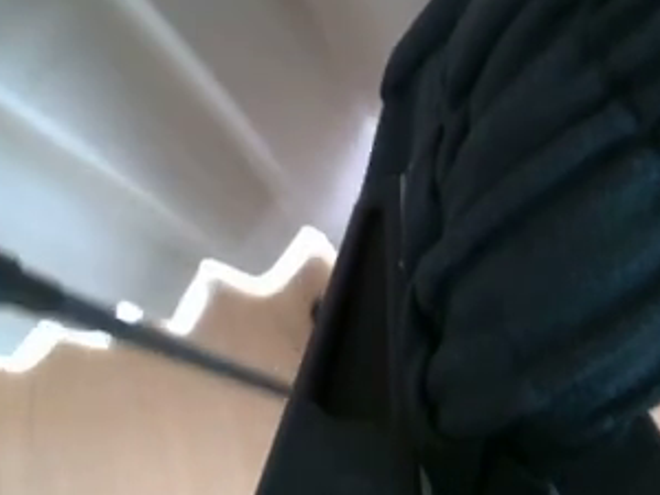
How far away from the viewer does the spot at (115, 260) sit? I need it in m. I'd estimate 1.089 metres.
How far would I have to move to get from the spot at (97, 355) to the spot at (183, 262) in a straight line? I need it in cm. Close to 35.6 centimetres.
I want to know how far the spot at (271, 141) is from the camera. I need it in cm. 88.6 centimetres.
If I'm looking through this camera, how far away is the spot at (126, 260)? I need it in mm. 1101 millimetres.
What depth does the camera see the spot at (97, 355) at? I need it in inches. Estimated at 54.7 inches.
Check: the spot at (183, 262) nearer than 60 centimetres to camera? Nope
